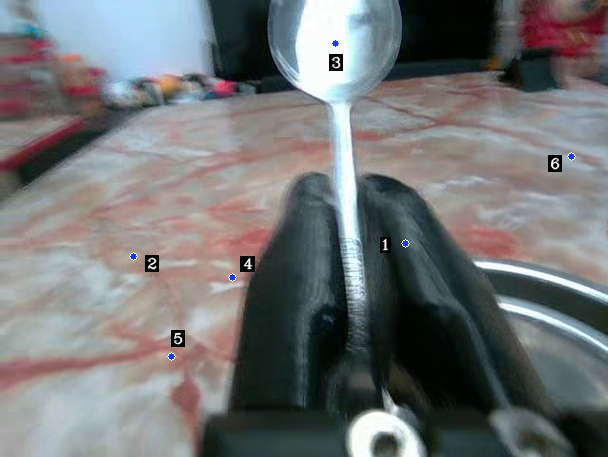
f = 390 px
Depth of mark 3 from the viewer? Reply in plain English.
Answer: Roughly 122 mm from the viewpoint.
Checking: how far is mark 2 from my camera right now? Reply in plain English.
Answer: Its depth is about 318 mm.
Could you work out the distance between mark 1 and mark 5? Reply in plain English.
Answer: About 192 mm, straight-line.
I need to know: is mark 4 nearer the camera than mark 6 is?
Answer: yep
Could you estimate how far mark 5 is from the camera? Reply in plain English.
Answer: Around 220 mm.
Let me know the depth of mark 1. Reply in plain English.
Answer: About 68 mm.
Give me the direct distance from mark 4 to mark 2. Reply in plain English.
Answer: About 98 mm.
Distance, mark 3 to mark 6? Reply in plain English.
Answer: Roughly 378 mm in a straight line.
